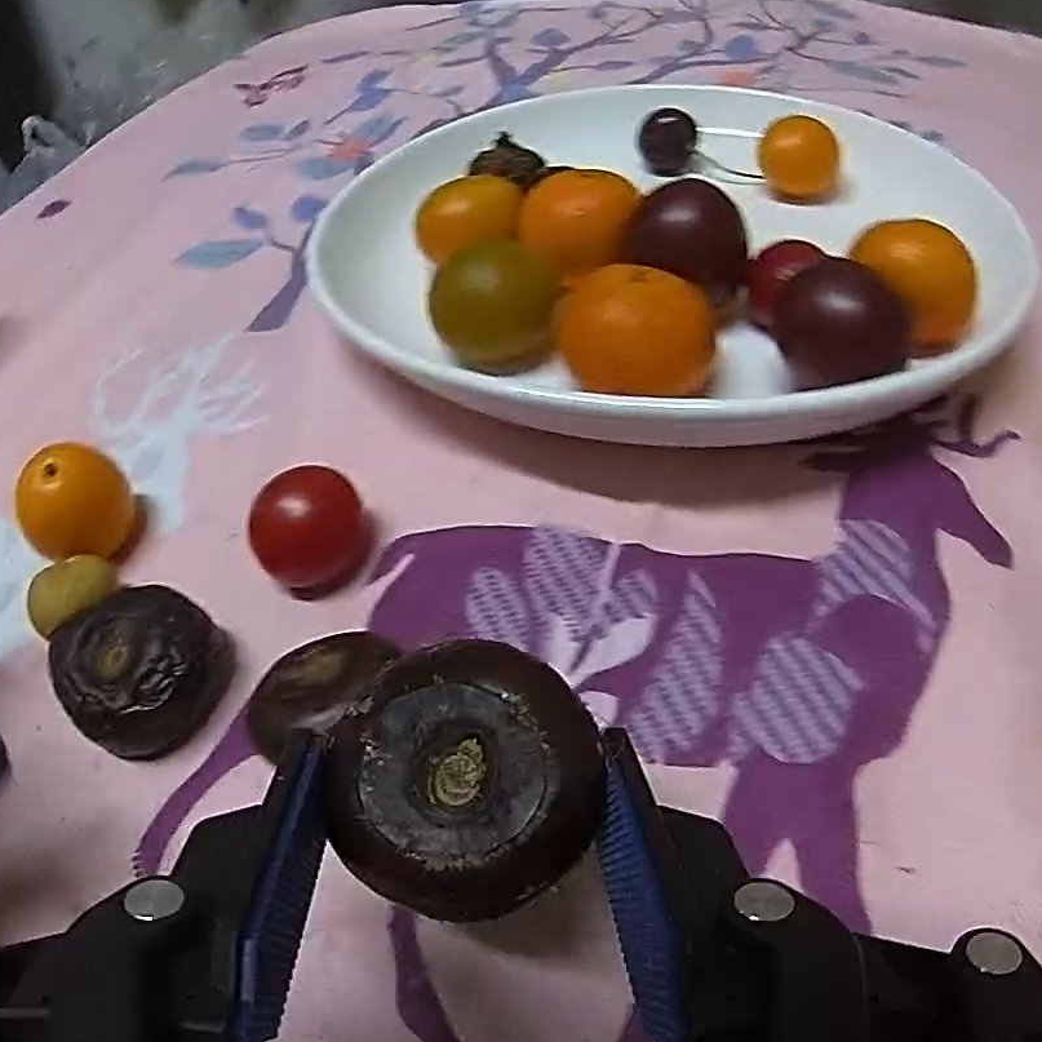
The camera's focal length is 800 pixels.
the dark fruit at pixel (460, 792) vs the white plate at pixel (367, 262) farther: white plate
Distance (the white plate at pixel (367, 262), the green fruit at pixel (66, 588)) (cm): 15.9
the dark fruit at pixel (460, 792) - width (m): 0.042
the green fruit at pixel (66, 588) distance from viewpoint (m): 0.196
